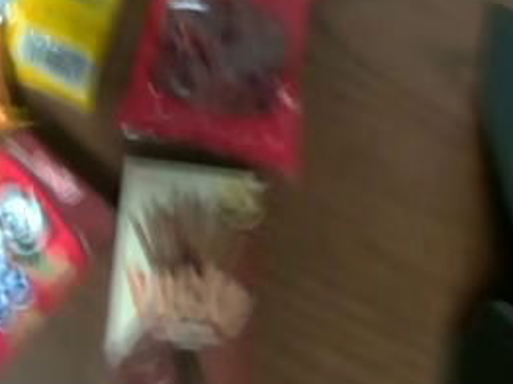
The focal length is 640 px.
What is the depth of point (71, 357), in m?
0.335
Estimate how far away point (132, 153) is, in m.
0.374
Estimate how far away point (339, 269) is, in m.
0.384
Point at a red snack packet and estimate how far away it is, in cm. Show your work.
Position in the image: (212, 98)
Opposite edges: (151, 5), (304, 38)
Apparent size = sqrt((304 - 151)^2 + (38 - 5)^2) = 157 px
True size: about 9.5 cm
Depth = focal length * true size / apparent size = 640 * 9.5 / 157 = 38.7 cm
